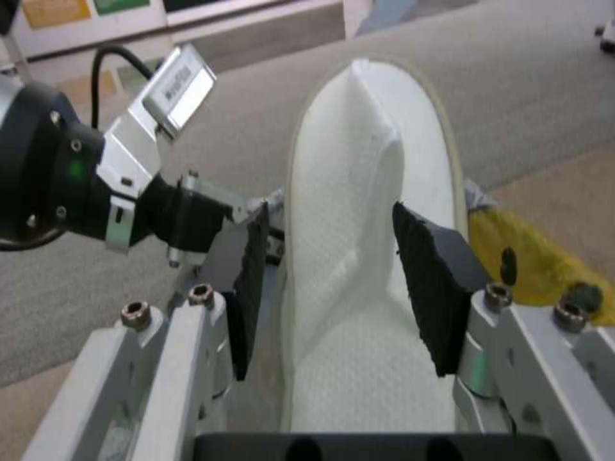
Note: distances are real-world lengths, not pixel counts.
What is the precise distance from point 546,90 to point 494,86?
0.197 meters

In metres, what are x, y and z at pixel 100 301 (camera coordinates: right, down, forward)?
(-0.547, 0.142, 0.807)

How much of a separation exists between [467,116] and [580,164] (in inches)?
16.59

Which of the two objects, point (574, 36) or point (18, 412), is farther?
point (574, 36)

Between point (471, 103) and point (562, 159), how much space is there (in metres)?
0.481

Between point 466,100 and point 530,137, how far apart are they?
0.377m

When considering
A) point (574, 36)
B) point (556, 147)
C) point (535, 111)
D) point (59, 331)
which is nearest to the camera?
point (59, 331)

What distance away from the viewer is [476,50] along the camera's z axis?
1.866 m

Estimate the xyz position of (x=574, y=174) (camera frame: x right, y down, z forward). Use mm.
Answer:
(704, -110, 810)

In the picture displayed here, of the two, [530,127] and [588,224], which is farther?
[530,127]

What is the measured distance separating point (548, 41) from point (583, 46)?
0.211 metres

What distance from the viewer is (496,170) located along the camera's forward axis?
89.0 cm

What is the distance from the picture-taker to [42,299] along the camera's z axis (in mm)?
860

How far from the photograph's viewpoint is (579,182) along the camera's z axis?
0.780m

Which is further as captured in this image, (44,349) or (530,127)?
(530,127)

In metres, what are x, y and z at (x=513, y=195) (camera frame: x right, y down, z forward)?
(0.528, -0.067, 0.791)

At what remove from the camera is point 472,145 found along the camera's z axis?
102.0cm

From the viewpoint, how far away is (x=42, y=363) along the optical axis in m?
0.692

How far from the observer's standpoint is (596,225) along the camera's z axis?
661mm

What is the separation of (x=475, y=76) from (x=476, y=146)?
0.665 metres

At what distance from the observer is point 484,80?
1.456 m

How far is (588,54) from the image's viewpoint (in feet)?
4.745

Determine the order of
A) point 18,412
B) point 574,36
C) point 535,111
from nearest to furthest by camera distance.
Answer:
point 18,412 → point 535,111 → point 574,36
